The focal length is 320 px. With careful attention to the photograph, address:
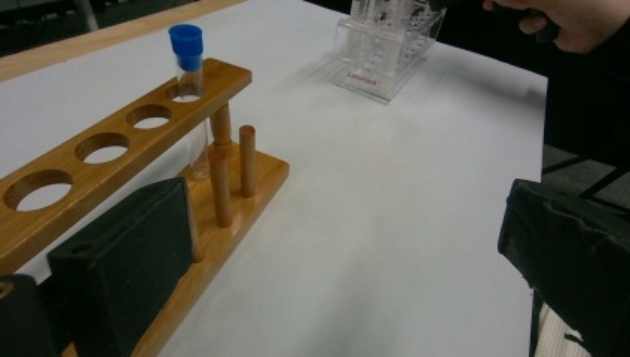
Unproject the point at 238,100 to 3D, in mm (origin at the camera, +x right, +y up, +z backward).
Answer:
(-80, 83, -344)

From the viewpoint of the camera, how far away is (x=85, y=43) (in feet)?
1.428

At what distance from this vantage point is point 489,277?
22.2cm

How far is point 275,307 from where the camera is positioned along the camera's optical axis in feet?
0.629

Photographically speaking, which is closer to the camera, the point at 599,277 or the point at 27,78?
the point at 599,277

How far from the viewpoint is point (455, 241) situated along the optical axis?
24.1cm

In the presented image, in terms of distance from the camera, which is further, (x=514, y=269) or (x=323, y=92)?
(x=323, y=92)

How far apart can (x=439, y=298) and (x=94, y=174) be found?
204 millimetres

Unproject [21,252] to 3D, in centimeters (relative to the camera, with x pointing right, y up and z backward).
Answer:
(-10.3, -2.6, -11.2)

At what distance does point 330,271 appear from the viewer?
0.696 feet

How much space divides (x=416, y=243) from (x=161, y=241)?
20.0 centimetres

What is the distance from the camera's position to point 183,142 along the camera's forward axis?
0.286 m

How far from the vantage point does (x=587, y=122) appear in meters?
1.112

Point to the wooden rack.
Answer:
(134, 149)

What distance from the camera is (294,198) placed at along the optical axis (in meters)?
0.255

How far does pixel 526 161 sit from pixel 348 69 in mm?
213

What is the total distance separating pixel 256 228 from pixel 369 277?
0.279 feet

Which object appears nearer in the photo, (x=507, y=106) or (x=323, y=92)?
(x=323, y=92)
